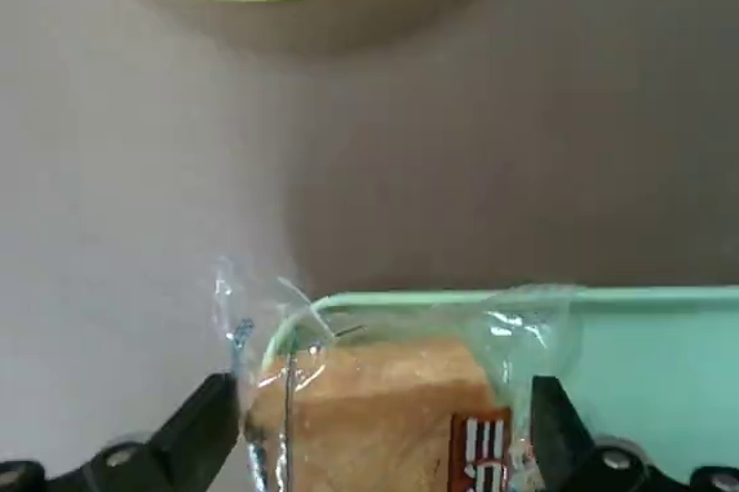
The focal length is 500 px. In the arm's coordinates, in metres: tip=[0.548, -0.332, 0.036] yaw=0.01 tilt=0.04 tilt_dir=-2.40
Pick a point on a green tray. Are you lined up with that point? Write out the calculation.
Green tray: pixel (704, 375)
Where the gripper would land: (386, 382)
Error right in the image ~ 0.117 m
Error up in the image ~ -0.014 m
Image right, in the arm's axes = (cos(yaw), sin(yaw)) = (cos(0.01), sin(0.01)) = (1.000, 0.010)
Image up, in the arm's axes = (-sin(yaw), cos(yaw)) = (-0.010, 1.000)
Move = error right * image right + error up * image up = 0.117 * (1.000, 0.010) + (-0.014) * (-0.010, 1.000) = (0.117, -0.013) m
Goal = tip + move = (0.548, -0.332) + (0.117, -0.013) = (0.665, -0.345) m
Length of the move = sqrt(0.117**2 + (-0.013)**2) = 0.118 m
Lined up (within 0.02 m)? 0.118 >= 0.02, so no
